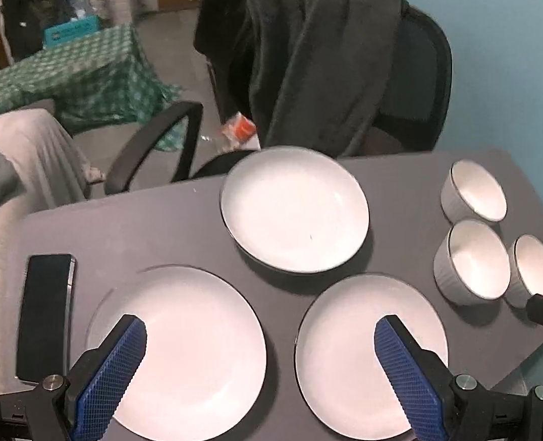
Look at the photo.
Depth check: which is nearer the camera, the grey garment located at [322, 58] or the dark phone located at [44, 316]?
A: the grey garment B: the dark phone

B

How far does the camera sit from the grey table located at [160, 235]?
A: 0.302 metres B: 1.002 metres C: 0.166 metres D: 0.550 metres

A

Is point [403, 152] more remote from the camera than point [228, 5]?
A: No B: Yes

A

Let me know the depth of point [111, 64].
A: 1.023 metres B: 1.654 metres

A

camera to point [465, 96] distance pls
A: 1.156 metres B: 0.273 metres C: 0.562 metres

C

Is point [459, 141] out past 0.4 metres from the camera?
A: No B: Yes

B

